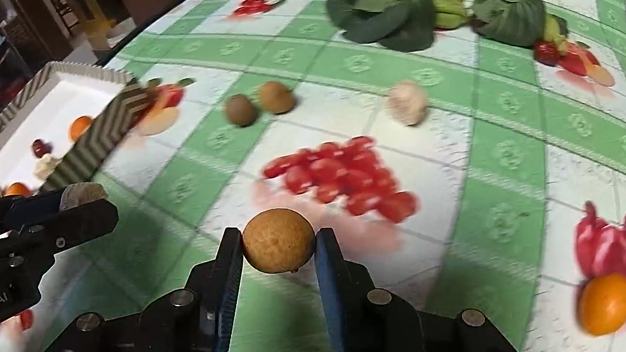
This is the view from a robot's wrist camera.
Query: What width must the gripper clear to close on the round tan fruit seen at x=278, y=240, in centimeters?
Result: It measures about 2.6 cm.
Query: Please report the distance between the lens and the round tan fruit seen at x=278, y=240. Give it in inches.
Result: The round tan fruit seen at x=278, y=240 sits about 4.3 in away.
